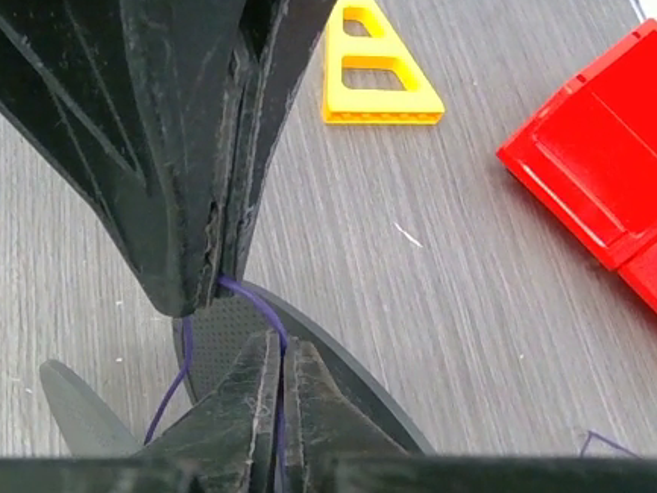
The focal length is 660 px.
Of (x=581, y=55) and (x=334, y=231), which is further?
(x=581, y=55)

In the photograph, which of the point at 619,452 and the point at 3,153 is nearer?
the point at 3,153

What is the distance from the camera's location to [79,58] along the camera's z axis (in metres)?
0.110

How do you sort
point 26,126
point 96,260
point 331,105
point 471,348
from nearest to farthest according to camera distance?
point 26,126 < point 96,260 < point 471,348 < point 331,105

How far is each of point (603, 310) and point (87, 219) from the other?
36.8 cm

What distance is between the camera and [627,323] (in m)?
0.493

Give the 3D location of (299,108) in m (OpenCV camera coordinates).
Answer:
(-0.022, -0.102, 0.491)

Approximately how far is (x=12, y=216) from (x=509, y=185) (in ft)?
1.174

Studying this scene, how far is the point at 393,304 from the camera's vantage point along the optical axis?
0.436 meters

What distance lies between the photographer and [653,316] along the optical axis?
504 mm

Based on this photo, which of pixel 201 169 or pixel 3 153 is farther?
pixel 3 153

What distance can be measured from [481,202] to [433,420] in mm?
179

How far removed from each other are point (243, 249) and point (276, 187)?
0.318m

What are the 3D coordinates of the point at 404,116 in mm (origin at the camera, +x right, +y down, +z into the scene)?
(57, -99, 510)

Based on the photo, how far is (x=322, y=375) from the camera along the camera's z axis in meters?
0.115

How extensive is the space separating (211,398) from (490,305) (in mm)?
383

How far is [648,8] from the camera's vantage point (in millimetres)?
714

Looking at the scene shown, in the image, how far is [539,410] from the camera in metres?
0.433

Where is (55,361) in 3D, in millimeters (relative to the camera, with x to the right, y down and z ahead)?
(-148, 62, 343)

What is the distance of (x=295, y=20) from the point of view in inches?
3.96

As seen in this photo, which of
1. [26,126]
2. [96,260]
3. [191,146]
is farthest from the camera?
[96,260]

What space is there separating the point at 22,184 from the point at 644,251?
0.414 metres

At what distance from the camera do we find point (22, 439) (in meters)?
0.325
